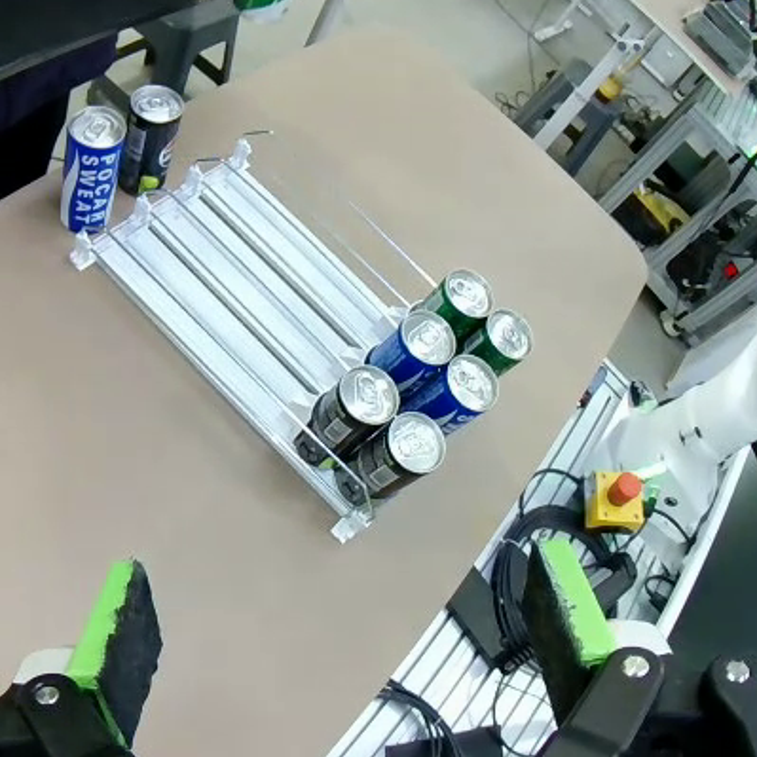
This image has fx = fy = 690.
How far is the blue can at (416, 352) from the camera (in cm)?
56.9
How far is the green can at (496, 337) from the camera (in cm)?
62.4
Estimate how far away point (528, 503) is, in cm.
88.7
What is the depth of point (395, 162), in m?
0.861
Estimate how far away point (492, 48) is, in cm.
285.3
